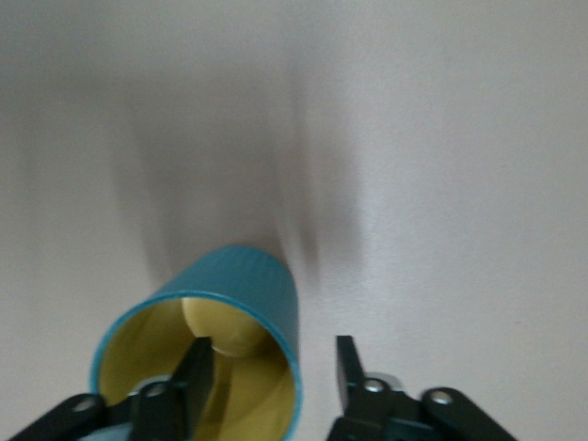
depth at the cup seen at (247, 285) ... 5.9in
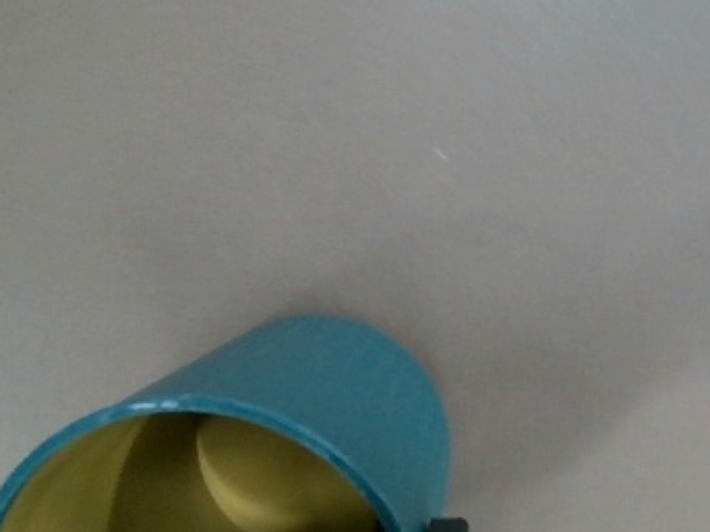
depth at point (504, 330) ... 9.0in
